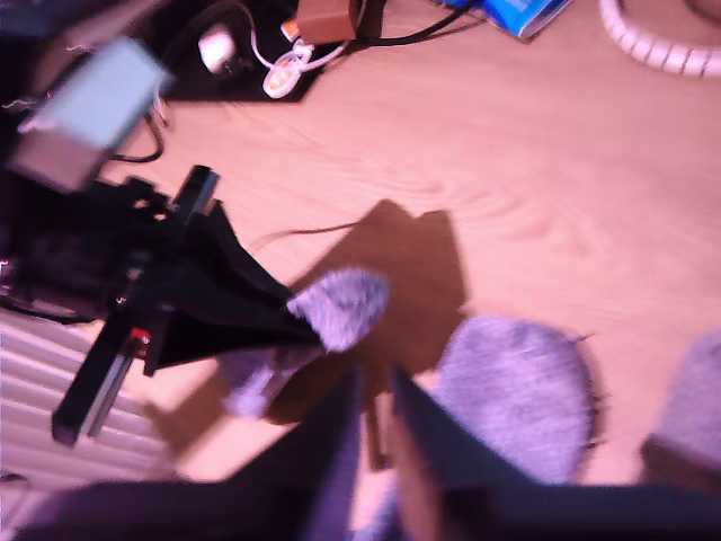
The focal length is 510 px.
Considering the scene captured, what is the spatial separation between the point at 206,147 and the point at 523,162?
37.1 cm

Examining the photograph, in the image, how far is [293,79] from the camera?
20.59 inches

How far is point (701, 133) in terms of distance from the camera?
0.996 ft

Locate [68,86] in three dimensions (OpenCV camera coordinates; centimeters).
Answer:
(-9.9, -6.2, 16.8)

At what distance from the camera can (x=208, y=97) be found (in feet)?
2.000

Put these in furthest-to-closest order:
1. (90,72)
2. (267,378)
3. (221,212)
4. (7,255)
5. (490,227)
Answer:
(490,227), (267,378), (221,212), (7,255), (90,72)

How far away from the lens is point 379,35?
514mm

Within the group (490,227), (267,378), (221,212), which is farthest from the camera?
(490,227)

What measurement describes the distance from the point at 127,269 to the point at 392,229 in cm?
21.0

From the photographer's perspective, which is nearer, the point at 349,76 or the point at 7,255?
the point at 7,255

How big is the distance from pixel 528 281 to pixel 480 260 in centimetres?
3.6

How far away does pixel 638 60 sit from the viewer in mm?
351

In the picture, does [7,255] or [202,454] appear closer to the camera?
[7,255]

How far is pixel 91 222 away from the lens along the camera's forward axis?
0.219m

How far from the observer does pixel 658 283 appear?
10.80 inches

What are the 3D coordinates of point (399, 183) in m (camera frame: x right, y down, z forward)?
(0.025, -0.072, 0.405)

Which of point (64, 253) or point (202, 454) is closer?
point (64, 253)

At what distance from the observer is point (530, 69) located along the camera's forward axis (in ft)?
1.296

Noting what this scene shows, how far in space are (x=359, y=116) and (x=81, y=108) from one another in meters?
0.325

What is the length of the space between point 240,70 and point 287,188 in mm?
193

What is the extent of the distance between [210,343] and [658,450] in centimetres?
21.9

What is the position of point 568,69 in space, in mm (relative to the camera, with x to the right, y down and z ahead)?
(147, -150, 377)

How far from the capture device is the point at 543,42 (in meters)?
0.403
